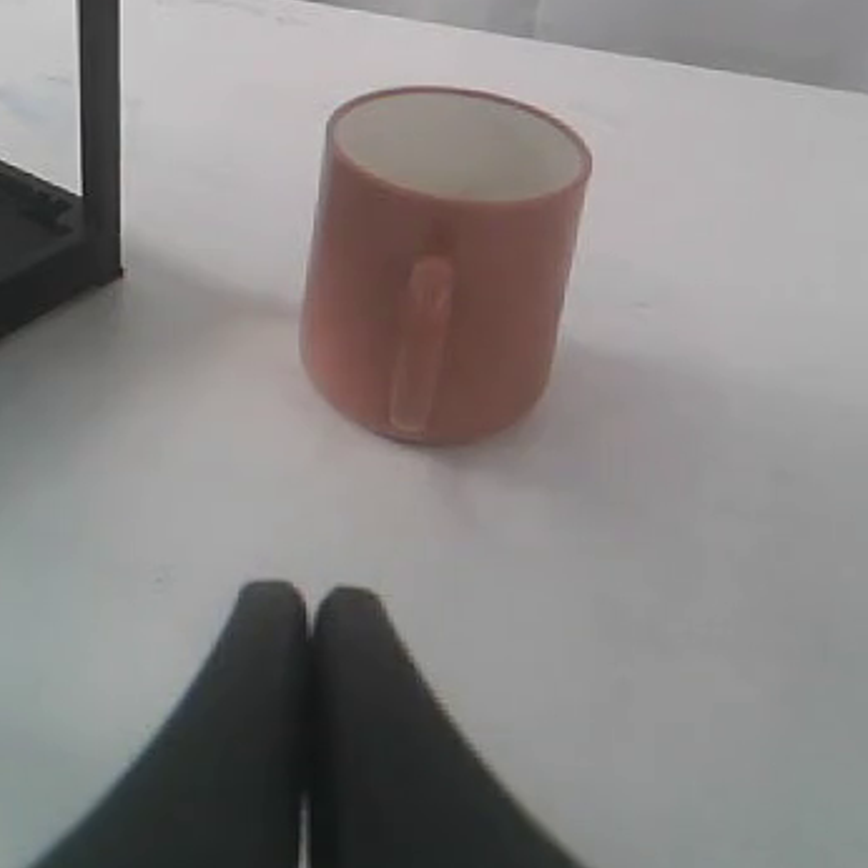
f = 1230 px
Can u tell how long the pink mug is
Give it in centimeters. Round it.
11
Quick check: width of the pink mug? Give it in centimeters. Round it.
8
Give me the depth of the pink mug. Give it in centimeters. Round it.
34
